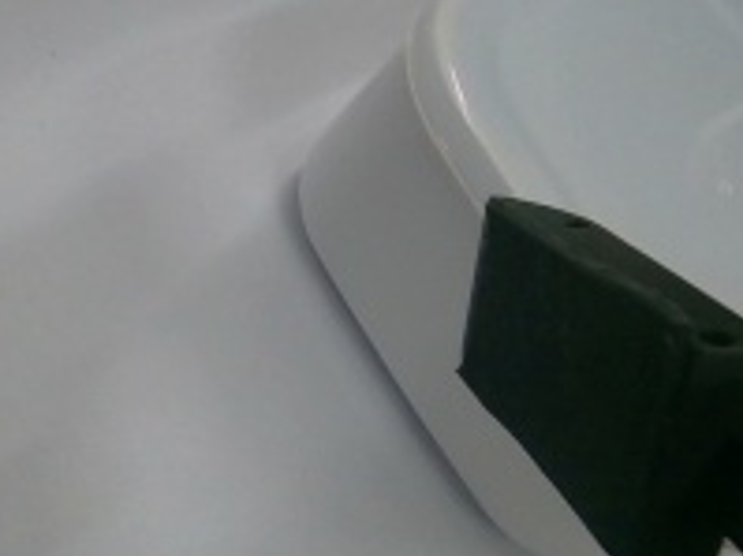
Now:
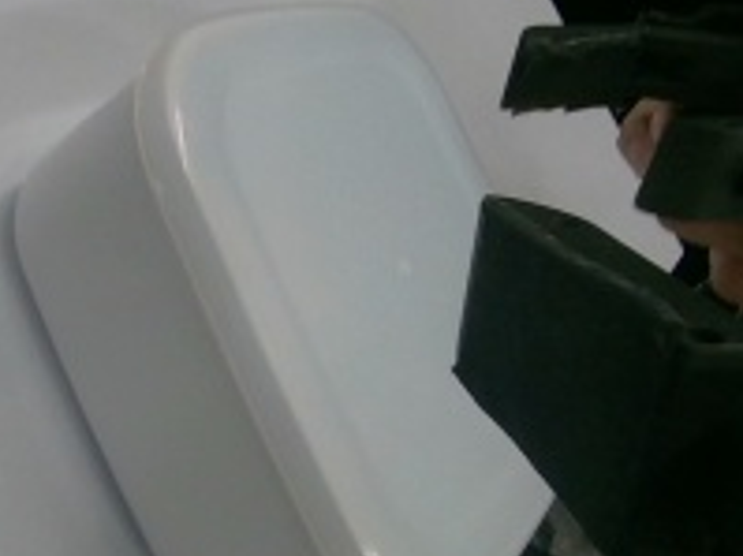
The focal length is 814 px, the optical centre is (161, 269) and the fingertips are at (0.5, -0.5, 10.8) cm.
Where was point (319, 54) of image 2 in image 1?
out of view
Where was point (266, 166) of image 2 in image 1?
[551, 104]
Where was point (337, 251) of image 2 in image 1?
[644, 178]
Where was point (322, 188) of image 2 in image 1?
[616, 116]
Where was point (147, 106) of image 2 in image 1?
[419, 68]
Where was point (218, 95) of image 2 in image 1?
[491, 43]
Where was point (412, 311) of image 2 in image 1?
out of view
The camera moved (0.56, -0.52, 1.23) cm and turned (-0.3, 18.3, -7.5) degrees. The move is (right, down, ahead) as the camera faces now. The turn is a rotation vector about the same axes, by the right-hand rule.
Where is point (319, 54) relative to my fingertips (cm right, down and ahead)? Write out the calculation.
In image 1: out of view, so can't triangulate
Depth by eye ≈ 18.1 cm
Right of the camera = (x − centre x) × depth ÷ focal length = (319 − 161) × 18.1 ÷ 814 = 3.5 cm
Down from the camera = (y − centre y) × depth ÷ focal length = (54 − 269) × 18.1 ÷ 814 = -4.8 cm
Offset = (right, down, depth) − fingertips = (3.5, -4.8, 18.1) − (0.5, -0.5, 10.8) = (3.0, -4.3, 7.3) cm
If I closed now, would that point be between the fingertips? no
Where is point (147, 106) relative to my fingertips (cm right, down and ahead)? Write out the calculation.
In image 1: (419, 68)
Lens distortion: small, but there's too little parallax to triangulate reliably
Depth by eye ≈ 14.5 cm
Right of the camera = (x − centre x) × depth ÷ focal length = (147 − 161) × 14.5 ÷ 814 = -0.2 cm
Down from the camera = (y − centre y) × depth ÷ focal length = (106 − 269) × 14.5 ÷ 814 = -2.9 cm
Offset = (right, down, depth) − fingertips = (-0.2, -2.9, 14.5) − (0.5, -0.5, 10.8) = (-0.7, -2.4, 3.7) cm
If I closed now, would that point be between the fingertips? no
